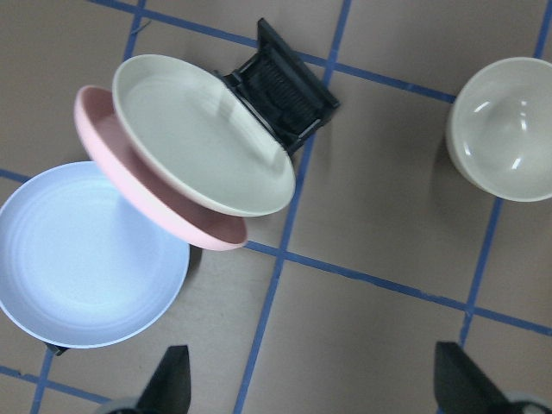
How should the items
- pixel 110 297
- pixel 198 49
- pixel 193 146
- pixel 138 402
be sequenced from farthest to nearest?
pixel 198 49, pixel 110 297, pixel 193 146, pixel 138 402

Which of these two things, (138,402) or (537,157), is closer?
(138,402)

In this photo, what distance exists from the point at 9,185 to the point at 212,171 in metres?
0.28

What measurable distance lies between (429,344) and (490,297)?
9.4 centimetres

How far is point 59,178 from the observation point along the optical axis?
1.455 feet

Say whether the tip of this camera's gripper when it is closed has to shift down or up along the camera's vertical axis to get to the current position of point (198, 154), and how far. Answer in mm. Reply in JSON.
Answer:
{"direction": "up", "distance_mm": 111}

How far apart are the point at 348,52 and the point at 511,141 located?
0.23 meters

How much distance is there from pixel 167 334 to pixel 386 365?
0.28 meters

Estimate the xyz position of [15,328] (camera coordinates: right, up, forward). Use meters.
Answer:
(-0.326, -0.149, 0.495)

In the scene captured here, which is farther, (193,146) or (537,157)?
(537,157)

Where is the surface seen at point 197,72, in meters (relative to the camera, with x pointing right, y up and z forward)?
(-0.089, 0.151, 0.442)

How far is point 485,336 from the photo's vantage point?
49.6 centimetres

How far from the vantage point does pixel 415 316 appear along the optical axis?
0.49 metres

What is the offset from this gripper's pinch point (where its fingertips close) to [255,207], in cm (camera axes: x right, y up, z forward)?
(-3.4, 5.9, 21.7)

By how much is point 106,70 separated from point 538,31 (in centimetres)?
53.0

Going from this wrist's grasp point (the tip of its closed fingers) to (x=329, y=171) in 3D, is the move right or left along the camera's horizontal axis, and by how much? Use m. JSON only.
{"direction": "right", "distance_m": 0.050}

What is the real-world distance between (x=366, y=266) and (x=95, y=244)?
323 millimetres

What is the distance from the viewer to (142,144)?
0.32 m

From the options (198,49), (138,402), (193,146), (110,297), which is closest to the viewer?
(138,402)

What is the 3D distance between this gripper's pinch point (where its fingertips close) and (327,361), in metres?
0.36

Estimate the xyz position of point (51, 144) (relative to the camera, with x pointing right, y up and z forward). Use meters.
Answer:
(-0.278, 0.079, 0.489)

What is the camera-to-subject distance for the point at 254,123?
468mm

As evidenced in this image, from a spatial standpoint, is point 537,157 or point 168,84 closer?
point 168,84

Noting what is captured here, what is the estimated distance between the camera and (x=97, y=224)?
0.46 m

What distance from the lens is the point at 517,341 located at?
0.50 meters

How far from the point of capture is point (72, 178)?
450 mm

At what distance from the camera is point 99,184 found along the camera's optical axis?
463 mm
